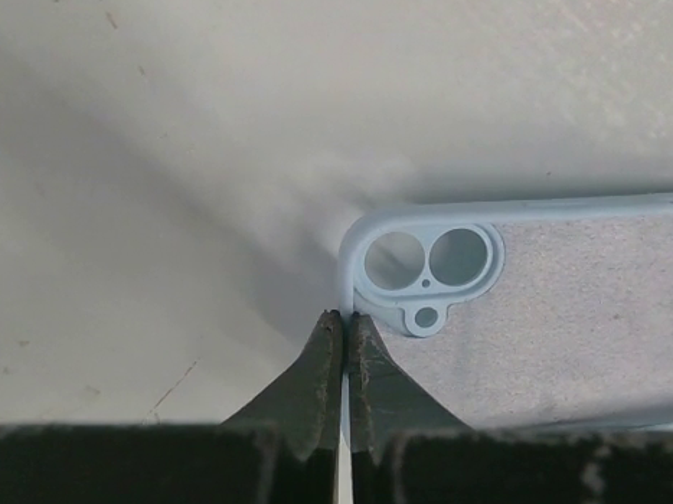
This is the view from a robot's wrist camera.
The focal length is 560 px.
Compute the depth of pixel (634, 176) in camera coordinates. I need it in centimetres. Number only.
15.9
Give me the depth of pixel (160, 56). I need it in centimetres. Number only.
14.9
Which is farther out, pixel (395, 288) or pixel (111, 408)?
pixel (111, 408)
Where along the depth axis is pixel (250, 111), counting from the camera in centimetres? Number only.
15.4
how far apart pixel (111, 408) and pixel (395, 288)
I need it in centimetres. Number only.
10.4
i need the depth for pixel (299, 49)
I need it in centimetres. Number only.
14.8
